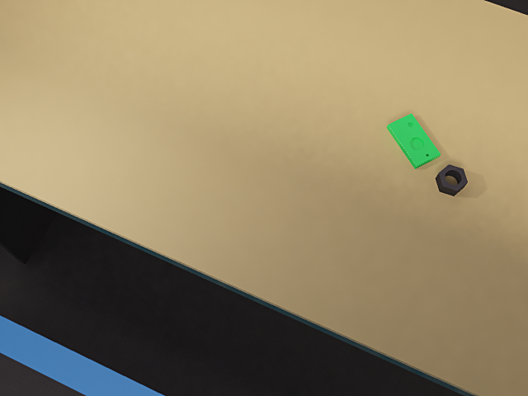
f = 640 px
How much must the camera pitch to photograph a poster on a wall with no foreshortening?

67°

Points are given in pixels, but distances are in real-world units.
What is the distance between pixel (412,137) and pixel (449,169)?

0.08 m

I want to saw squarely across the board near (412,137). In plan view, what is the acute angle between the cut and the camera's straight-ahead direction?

62°

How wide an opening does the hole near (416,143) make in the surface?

0.02 m

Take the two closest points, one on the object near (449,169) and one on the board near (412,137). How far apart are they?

0.02 m

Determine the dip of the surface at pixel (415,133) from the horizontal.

1°

